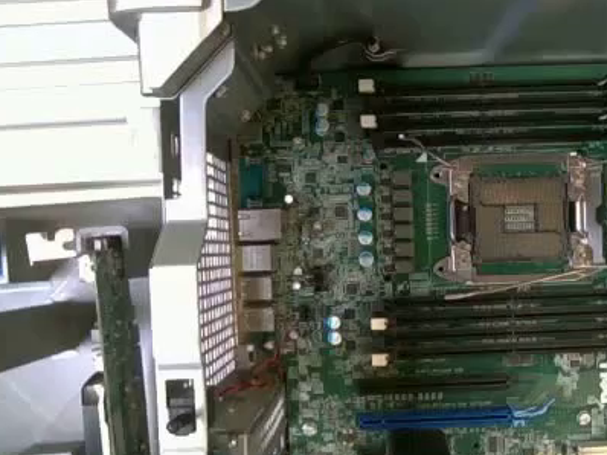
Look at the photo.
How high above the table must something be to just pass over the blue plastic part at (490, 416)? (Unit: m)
0.016
